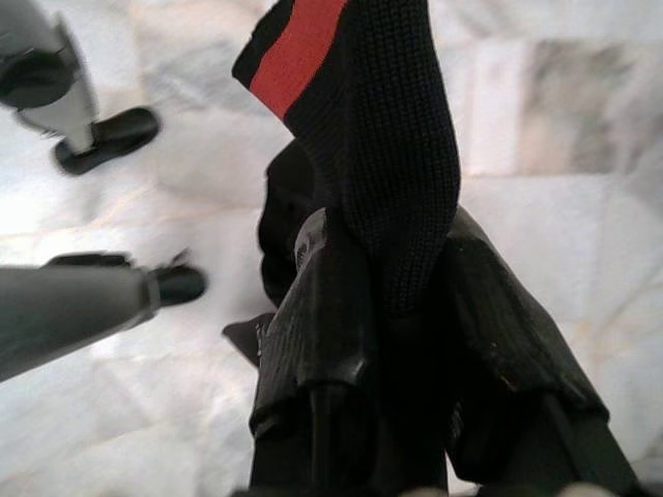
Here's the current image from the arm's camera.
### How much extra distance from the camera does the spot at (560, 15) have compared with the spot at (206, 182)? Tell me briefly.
16.1 cm, approximately.

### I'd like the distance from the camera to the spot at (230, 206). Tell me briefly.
Depth: 77.2 cm.

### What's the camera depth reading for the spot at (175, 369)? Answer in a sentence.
It's 74.2 cm away.

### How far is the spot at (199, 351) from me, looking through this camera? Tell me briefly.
75.0 cm from the camera.

